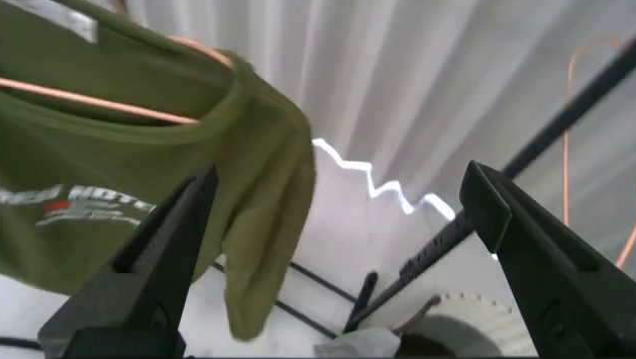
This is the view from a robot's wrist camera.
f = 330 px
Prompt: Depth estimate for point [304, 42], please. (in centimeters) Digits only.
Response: 118.5

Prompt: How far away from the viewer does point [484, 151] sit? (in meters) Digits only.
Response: 1.125

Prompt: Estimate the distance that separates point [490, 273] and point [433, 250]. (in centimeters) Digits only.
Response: 85.7

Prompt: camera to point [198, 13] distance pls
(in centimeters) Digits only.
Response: 128.8

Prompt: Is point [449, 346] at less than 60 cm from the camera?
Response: no

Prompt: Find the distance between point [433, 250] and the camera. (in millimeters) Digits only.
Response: 616

